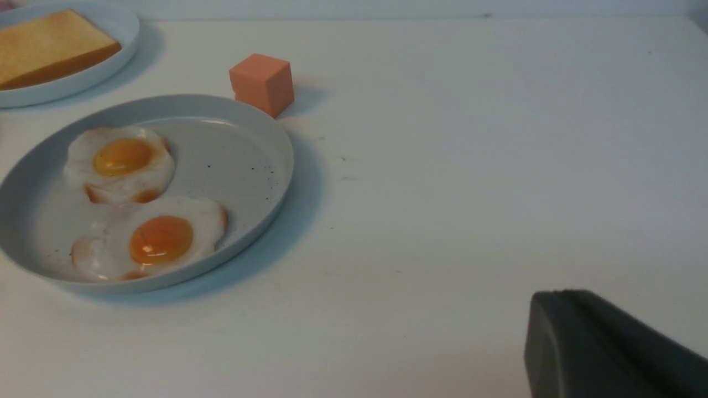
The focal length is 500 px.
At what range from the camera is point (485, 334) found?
256 mm

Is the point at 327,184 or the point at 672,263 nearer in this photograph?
the point at 672,263

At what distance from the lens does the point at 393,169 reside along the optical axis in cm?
35.7

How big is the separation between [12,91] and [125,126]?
0.362 ft

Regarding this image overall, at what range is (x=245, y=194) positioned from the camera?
334 millimetres

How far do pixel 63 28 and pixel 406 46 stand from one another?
0.33 m

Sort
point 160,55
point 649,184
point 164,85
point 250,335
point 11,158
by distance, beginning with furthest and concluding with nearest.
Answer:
point 160,55 → point 164,85 → point 11,158 → point 649,184 → point 250,335

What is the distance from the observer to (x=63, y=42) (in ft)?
1.53

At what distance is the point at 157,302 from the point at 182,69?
270mm

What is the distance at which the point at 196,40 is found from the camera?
0.51m

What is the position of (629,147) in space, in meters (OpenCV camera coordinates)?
(0.191, -0.044, 0.363)

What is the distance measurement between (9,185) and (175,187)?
4.05 inches

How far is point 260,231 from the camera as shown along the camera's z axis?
301mm

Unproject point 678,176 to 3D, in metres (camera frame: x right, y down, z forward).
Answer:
(0.211, -0.021, 0.338)

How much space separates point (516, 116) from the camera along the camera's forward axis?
397 mm

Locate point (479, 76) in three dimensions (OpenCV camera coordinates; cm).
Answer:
(10.2, -11.7, 44.5)

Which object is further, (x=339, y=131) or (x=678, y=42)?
(x=678, y=42)

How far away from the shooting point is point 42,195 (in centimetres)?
33.4

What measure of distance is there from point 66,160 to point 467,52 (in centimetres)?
35.0

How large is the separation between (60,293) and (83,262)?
0.02m

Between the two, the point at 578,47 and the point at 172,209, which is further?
the point at 578,47

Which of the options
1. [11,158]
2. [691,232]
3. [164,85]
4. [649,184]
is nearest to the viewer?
[691,232]

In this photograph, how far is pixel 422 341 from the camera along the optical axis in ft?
0.84
